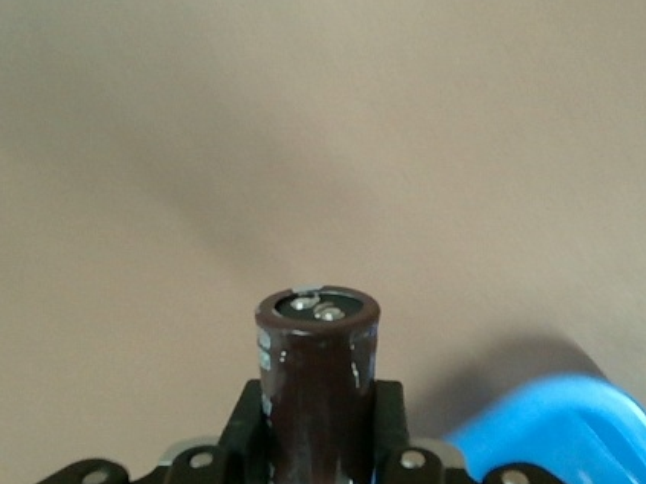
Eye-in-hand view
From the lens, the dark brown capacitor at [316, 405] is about 132 mm away.
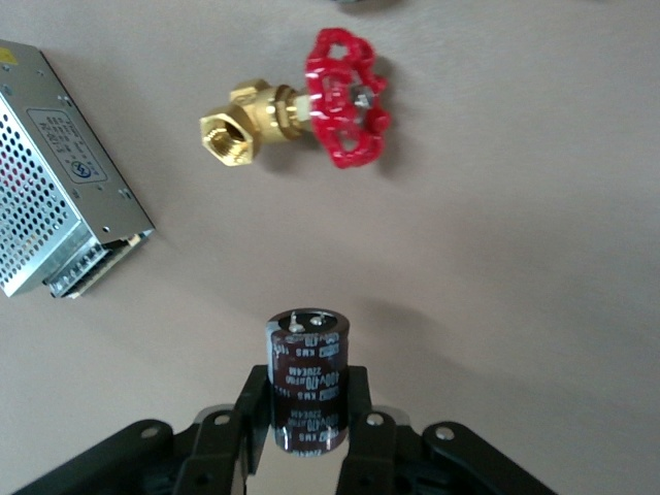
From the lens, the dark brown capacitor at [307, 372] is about 136 mm away.
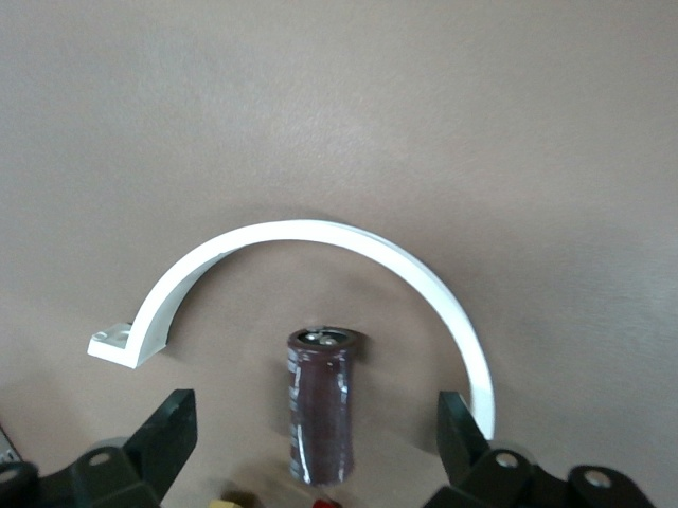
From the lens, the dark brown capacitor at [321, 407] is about 168 mm away.
